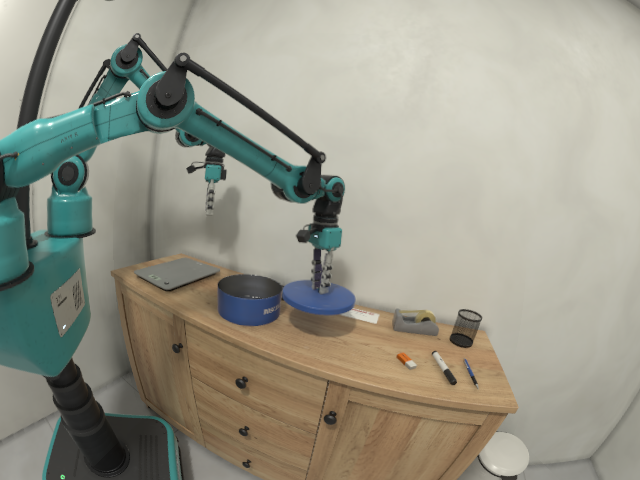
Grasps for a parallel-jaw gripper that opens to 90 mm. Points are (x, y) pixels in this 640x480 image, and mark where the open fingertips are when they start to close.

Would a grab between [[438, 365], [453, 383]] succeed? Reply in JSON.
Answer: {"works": false, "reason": "too_narrow"}

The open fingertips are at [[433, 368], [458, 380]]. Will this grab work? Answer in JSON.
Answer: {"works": true}

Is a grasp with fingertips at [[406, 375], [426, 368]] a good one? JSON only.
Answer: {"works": false, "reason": "misses"}

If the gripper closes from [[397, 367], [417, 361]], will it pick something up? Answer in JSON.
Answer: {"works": true}

